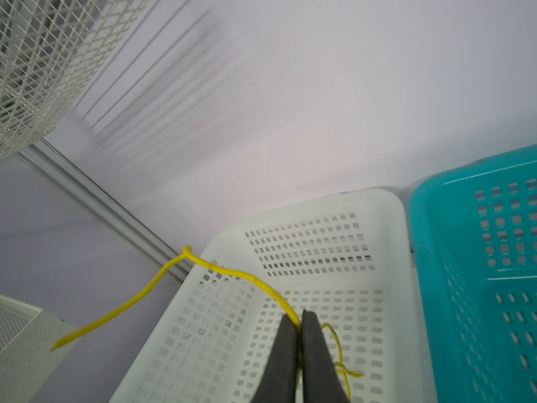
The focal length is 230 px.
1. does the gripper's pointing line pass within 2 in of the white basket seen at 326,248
no
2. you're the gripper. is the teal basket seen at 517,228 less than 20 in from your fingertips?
yes
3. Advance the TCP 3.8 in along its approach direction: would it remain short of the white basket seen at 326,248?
yes
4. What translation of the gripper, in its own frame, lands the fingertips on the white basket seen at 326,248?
right by 1.5 in, down by 3.6 in, forward by 6.2 in
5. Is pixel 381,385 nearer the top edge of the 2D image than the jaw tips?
no
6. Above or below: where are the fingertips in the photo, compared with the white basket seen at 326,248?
below
